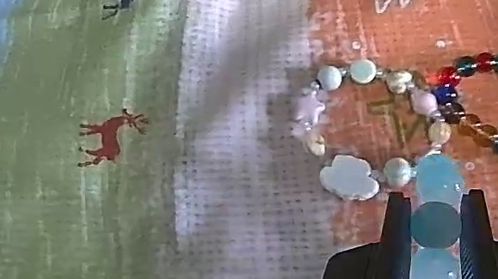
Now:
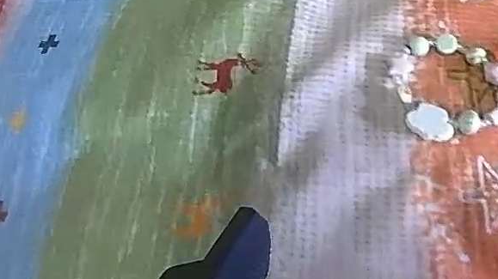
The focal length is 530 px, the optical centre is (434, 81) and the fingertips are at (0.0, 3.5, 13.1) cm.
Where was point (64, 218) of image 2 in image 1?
out of view
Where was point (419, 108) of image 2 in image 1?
[334, 161]
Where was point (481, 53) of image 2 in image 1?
[406, 78]
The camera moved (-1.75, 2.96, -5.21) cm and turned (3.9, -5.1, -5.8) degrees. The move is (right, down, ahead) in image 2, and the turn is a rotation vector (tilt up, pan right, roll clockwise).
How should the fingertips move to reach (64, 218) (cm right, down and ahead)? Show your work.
In image 1: out of view, so can't triangulate
Depth by eye ~ 21.0 cm
Right of the camera ~ -18.4 cm
Down from the camera ~ 6.8 cm
From the fingertips = (right, down, depth) - fingertips = (-18.4, 6.8, 21.0) - (0.0, 3.5, 13.1) = (-18.4, 3.3, 7.9) cm
Would the fingertips close on that exact spot? no
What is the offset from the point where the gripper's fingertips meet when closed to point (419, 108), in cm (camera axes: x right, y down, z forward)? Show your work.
In image 1: (334, 161)
Lens distortion: small
Without the rotation = (334, 161) rotated by (-3.9, 5.1, 5.8) degrees = (372, 189)
Disparity in y = 189 - 108 = 81 px
Pixels from centre = 189 - 81 = 108 px
Depth = (focal length * move down - pixels from centre * move ahead) / disparity = (530 * 2.96 - 108 * (-5.21)) / 81 = (1568.8 - (-562.68)) / 81 = 2131.48 / 81 = 26.3 cm
Right of the camera = (x - centre x) * depth / focal length = (419 - 434) * 26.3 / 530 = -0.7 cm
Down from the camera = (y - centre y) * depth / focal length = (108 - 81) * 26.3 / 530 = 1.3 cm
From the fingertips = (right, down, depth) - fingertips = (-0.7, 1.3, 26.3) - (0.0, 3.5, 13.1) = (-0.7, -2.2, 13.2) cm
Would the fingertips close on that exact spot? no
